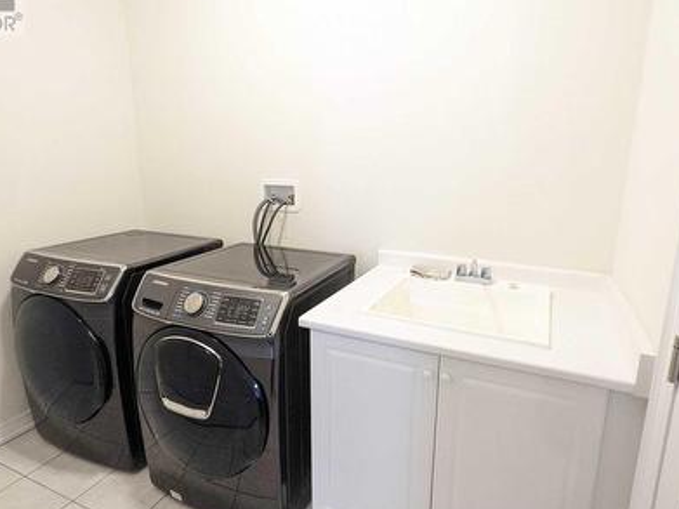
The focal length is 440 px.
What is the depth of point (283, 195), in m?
2.086
